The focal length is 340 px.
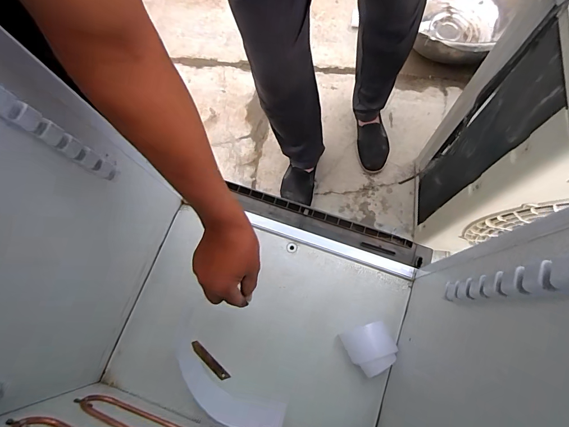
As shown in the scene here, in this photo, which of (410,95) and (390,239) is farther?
(410,95)

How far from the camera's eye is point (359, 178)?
1.12 metres

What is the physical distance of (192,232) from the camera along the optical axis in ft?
2.52

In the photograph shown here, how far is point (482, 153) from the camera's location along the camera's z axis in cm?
61.5

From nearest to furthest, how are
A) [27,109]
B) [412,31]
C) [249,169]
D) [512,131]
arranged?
[27,109]
[512,131]
[412,31]
[249,169]

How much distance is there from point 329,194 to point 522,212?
608 millimetres

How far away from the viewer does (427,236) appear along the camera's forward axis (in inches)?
35.51

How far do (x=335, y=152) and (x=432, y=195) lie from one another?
0.39 meters

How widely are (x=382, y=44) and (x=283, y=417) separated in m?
0.82

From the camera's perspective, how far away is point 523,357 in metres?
0.44

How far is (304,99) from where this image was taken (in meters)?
0.75

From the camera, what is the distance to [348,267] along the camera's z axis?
694mm

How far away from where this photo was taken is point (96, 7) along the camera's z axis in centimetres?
26.3

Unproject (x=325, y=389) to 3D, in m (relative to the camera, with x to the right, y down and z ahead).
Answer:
(0.078, 0.327, 0.630)

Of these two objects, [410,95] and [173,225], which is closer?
[173,225]

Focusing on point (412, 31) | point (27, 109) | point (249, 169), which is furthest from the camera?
point (249, 169)

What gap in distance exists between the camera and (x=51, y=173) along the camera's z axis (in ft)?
1.93

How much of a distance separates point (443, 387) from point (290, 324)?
293 millimetres

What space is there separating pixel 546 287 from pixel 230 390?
580 mm

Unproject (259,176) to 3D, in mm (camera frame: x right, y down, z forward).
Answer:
(-83, -126, 1152)

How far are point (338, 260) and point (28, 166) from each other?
56.1cm

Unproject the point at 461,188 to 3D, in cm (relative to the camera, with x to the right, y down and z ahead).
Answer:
(37.1, -5.2, 69.1)

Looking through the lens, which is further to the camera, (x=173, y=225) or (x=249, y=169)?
(x=249, y=169)
